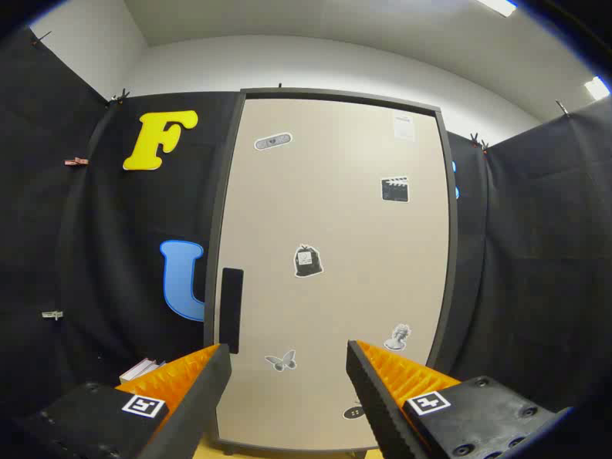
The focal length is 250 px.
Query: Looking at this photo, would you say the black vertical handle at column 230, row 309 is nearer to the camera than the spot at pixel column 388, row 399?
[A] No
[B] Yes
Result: [A] No
